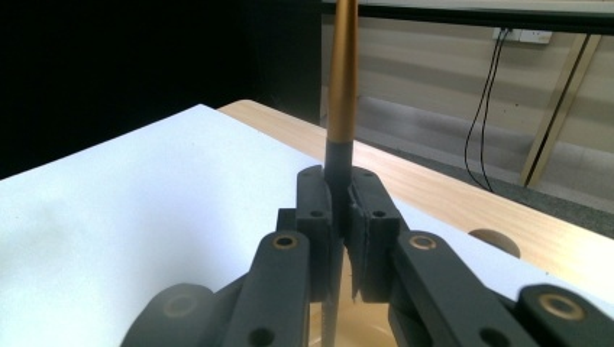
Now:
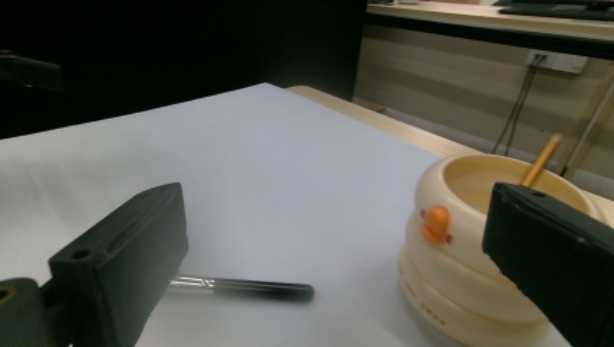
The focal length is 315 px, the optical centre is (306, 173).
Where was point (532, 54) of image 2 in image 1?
[497, 29]
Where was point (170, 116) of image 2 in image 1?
[82, 164]
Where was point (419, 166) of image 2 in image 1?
hidden
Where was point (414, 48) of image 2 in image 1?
[379, 31]
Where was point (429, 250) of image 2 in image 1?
out of view
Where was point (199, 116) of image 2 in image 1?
[113, 160]
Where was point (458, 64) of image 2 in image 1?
[425, 44]
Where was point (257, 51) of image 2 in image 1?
[201, 61]
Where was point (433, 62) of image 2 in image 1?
[400, 45]
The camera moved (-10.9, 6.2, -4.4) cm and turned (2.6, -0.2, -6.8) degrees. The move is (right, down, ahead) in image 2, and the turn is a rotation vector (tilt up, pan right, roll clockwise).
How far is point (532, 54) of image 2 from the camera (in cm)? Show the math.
Match in image 1: (497, 29)
Lens distortion: small
Corrected for the turn = (497, 29) rotated by (-2.6, 0.2, 6.8) degrees = (510, 69)
Shift in x = 510 - 532 = -22 px
Pixels from centre = 510 - 306 = 204 px
Depth = (focal length · move right - pixels from centre · move ahead) / shift = (315 · (-10.9) - 204 · (-4.4)) / (-22) = (-3433.5 - (-897.6)) / (-22) = -2535.9 / (-22) = 115.3 cm
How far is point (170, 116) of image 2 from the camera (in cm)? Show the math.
Match in image 1: (82, 164)
Lens distortion: small
Corrected for the turn = (82, 164) rotated by (-2.6, 0.2, 6.8) degrees = (86, 152)
Shift in x = 86 - 170 = -84 px
Pixels from centre = 86 - 306 = -220 px
Depth = (focal length · move right - pixels from centre · move ahead) / shift = (315 · (-10.9) - (-220) · (-4.4)) / (-84) = (-3433.5 - 968) / (-84) = -4401.5 / (-84) = 52.4 cm
